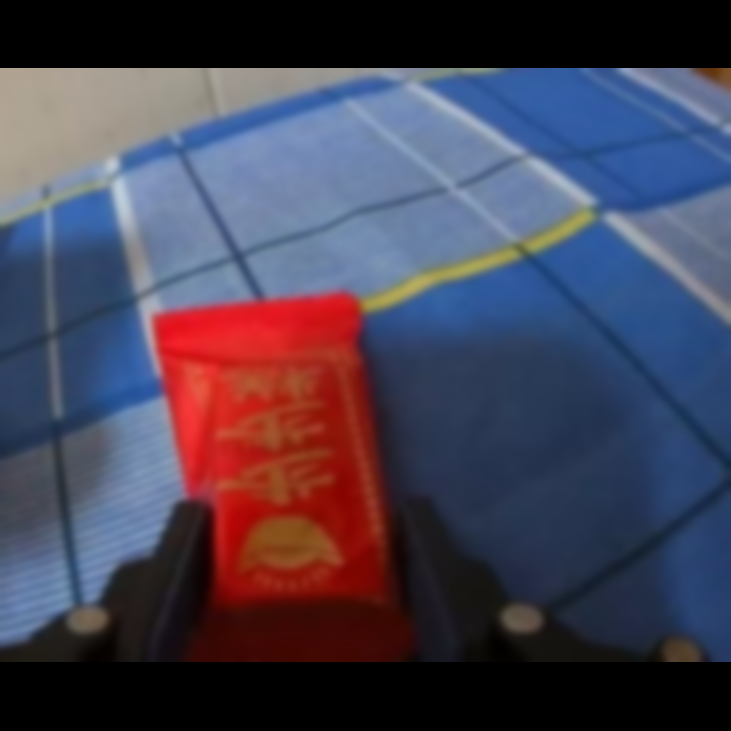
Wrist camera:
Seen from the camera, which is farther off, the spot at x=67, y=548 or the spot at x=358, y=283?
the spot at x=358, y=283
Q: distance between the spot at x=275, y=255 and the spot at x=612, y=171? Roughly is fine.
6 inches
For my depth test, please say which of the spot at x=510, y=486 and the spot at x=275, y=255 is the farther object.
the spot at x=275, y=255
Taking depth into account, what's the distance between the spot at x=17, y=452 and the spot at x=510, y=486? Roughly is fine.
6 inches
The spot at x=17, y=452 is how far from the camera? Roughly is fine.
6 inches
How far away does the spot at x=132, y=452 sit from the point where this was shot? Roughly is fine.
6 inches
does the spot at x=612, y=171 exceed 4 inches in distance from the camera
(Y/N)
Y
